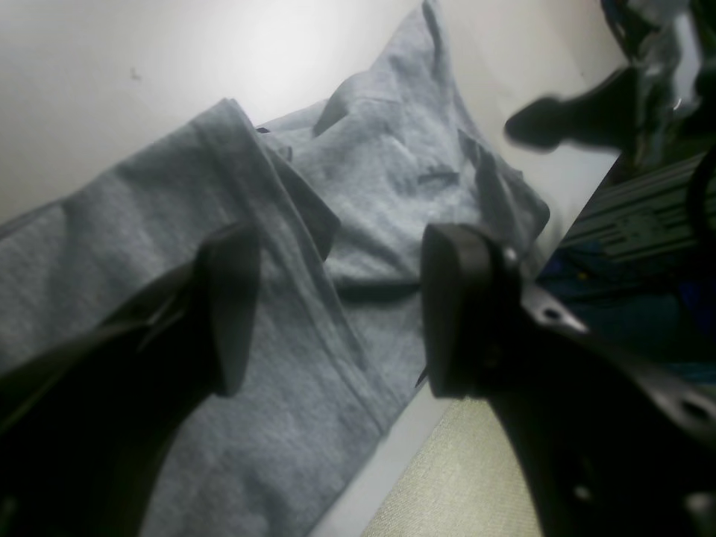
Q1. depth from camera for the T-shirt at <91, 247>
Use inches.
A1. 6.4 inches.

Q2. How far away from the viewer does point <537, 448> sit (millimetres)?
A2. 76 millimetres.

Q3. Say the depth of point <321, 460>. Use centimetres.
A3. 20.5 centimetres.

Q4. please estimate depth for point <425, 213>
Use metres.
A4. 0.271 metres.

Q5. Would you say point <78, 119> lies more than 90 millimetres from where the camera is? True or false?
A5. True.

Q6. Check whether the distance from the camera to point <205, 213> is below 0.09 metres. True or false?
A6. False.

